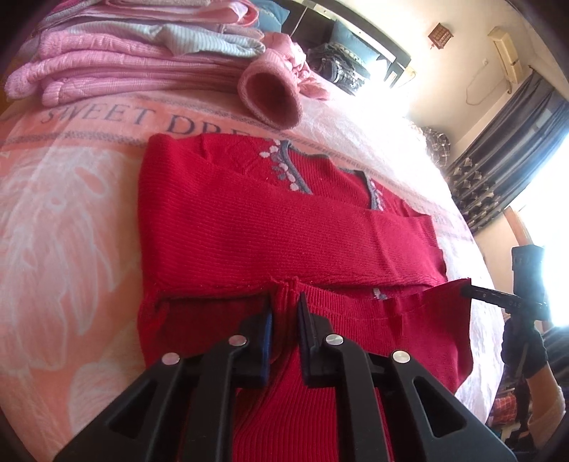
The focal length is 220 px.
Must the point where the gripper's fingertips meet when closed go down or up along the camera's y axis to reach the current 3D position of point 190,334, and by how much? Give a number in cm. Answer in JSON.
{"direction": "down", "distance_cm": 2.3}

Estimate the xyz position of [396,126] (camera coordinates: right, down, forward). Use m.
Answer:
(0.689, -0.708, 1.068)

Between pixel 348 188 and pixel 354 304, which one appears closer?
pixel 354 304

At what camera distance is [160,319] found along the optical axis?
10.9 centimetres

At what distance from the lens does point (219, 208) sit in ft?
0.560

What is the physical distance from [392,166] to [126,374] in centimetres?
65.0

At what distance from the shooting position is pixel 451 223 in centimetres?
57.4

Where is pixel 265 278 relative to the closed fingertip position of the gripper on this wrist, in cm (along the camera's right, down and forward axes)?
(-1.3, -0.8, 2.6)

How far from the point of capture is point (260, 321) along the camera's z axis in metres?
0.093

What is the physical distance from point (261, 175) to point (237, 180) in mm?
37

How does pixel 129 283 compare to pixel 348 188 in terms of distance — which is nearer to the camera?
pixel 129 283

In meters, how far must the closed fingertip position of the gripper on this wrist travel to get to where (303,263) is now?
0.051

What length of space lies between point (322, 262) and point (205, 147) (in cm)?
16.8

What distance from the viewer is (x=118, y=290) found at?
0.111 metres

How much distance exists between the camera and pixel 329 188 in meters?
0.279

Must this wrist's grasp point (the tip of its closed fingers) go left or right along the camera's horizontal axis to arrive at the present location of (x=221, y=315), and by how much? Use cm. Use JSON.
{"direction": "left", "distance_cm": 4.1}

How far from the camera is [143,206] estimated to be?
137 mm

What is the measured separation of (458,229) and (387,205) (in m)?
0.522

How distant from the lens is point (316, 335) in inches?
3.35

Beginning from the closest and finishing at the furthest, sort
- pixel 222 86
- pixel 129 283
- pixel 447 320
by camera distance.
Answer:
pixel 129 283
pixel 447 320
pixel 222 86

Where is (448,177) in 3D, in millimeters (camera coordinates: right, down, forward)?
(2128, -835, 2139)

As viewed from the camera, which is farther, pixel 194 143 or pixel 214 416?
pixel 194 143

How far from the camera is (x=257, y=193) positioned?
0.203 meters

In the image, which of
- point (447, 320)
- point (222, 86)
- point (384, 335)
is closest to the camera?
point (384, 335)

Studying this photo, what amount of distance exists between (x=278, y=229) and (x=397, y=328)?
160 mm

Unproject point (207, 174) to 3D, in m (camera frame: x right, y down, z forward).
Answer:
(-0.070, -0.062, 0.186)

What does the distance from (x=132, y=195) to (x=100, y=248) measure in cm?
5.4
